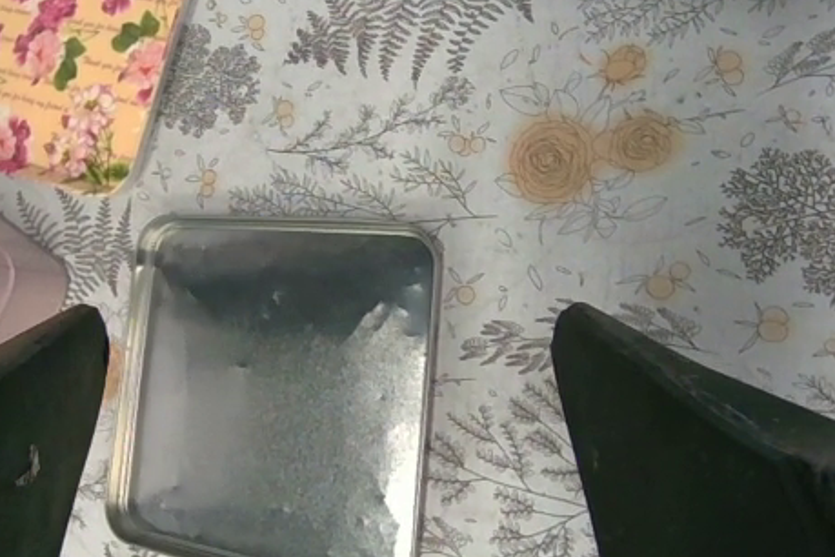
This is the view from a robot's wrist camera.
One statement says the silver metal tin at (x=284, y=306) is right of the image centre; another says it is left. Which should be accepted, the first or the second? The second
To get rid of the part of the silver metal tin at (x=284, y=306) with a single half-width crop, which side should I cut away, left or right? Left
